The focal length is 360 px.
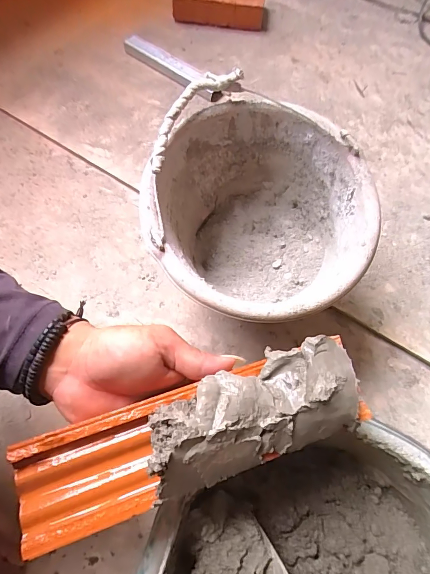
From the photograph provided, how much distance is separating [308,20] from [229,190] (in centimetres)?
62.3

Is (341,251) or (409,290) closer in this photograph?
(341,251)

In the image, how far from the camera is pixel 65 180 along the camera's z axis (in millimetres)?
596

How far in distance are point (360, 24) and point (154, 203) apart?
0.809 metres

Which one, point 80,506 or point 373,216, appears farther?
point 373,216

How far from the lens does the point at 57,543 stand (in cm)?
20.2

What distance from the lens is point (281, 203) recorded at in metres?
0.510

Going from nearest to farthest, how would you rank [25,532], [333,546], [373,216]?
[25,532], [333,546], [373,216]

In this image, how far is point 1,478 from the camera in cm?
40.6

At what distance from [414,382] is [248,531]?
1.069 feet

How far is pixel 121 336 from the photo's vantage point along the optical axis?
232 millimetres

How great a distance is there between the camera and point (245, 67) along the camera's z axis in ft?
2.405

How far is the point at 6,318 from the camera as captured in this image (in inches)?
9.81

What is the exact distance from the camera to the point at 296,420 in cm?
22.3

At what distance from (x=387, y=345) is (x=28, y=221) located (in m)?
0.565

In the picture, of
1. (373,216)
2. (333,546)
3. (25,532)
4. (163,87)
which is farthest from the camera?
(163,87)

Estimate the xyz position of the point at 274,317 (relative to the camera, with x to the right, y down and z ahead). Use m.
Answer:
(0.056, 0.028, 0.333)

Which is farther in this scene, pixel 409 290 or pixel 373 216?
pixel 409 290

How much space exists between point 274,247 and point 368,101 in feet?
1.410

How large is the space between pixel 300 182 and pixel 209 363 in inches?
12.31

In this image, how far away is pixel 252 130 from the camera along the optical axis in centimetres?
43.6

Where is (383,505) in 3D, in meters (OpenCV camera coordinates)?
(0.147, 0.190, 0.310)

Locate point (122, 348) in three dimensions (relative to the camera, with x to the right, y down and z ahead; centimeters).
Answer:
(-5.9, 3.9, 22.8)
